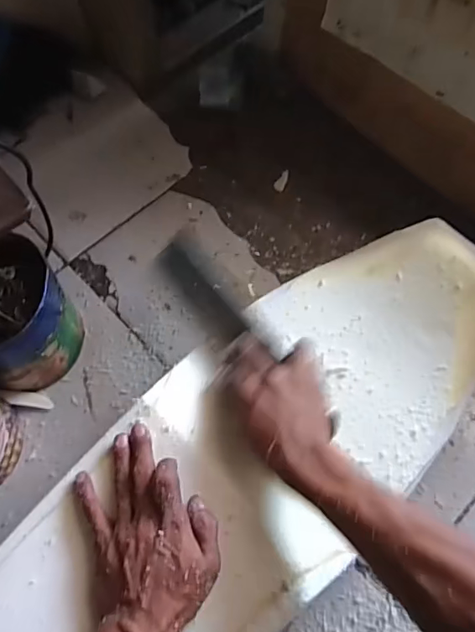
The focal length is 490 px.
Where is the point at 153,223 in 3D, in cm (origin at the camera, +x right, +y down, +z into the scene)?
(-13.1, -14.4, 74.8)

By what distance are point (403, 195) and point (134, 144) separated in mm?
444

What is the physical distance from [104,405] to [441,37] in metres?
0.627

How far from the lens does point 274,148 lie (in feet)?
2.841

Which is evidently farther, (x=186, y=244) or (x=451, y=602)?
(x=186, y=244)

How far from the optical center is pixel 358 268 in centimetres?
58.7

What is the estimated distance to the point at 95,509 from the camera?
0.443 m

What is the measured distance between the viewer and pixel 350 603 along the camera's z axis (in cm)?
55.3

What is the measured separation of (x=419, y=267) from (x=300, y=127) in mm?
404

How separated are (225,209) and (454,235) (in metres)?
0.328

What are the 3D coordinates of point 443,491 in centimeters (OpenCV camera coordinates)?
(24.1, 20.6, 59.9)

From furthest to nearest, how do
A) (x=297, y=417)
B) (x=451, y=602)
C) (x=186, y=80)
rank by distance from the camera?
(x=186, y=80), (x=297, y=417), (x=451, y=602)

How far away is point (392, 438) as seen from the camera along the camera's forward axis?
0.521 metres

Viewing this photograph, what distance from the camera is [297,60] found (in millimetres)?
816

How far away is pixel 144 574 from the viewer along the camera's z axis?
406 mm

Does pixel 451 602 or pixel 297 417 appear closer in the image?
pixel 451 602

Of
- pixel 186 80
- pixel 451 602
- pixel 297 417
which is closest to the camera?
pixel 451 602

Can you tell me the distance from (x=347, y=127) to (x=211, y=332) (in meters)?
0.477

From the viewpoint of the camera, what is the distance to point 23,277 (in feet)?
1.861

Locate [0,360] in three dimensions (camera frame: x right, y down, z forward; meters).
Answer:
(-0.275, 0.050, 0.556)

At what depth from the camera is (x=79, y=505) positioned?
1.495 feet

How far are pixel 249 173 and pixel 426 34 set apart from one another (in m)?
0.301
